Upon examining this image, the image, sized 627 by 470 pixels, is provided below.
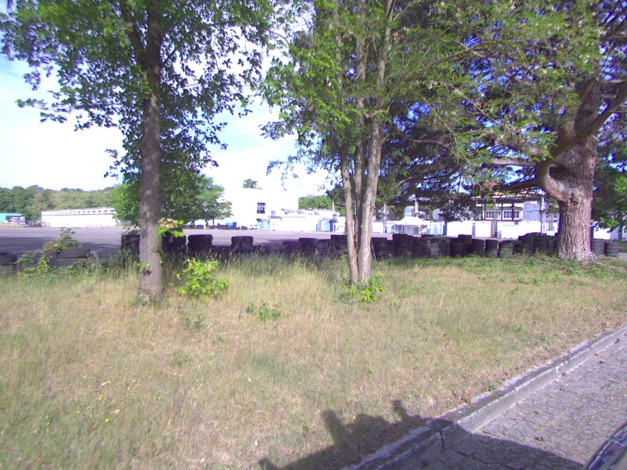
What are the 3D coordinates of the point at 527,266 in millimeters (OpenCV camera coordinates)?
(6285, 887, 13130)

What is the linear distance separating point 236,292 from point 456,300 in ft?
11.6

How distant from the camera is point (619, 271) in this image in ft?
42.2

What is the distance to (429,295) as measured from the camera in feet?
24.6

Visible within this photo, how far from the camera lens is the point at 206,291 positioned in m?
6.16

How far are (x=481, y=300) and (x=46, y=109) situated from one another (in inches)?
261

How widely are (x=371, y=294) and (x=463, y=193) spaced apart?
15.1 meters

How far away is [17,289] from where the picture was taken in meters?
6.50

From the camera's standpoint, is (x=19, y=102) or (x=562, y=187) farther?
(x=562, y=187)

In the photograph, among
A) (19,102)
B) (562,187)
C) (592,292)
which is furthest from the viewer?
(562,187)

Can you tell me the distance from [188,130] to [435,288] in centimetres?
526

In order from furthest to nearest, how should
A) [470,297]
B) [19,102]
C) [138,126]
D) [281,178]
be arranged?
[281,178], [470,297], [138,126], [19,102]

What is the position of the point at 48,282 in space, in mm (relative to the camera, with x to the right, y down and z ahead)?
(-4705, 813, 7195)

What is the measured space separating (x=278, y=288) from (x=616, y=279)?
9029mm

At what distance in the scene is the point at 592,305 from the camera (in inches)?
301

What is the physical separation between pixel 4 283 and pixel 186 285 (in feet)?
11.9

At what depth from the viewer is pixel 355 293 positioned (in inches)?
257

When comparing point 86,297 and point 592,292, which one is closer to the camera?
point 86,297

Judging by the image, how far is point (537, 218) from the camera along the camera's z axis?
72.6m

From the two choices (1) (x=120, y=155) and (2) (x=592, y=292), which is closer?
(1) (x=120, y=155)

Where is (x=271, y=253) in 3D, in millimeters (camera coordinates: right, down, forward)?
(-1035, 447, 10408)

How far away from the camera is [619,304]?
826cm

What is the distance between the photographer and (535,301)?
7.18 meters
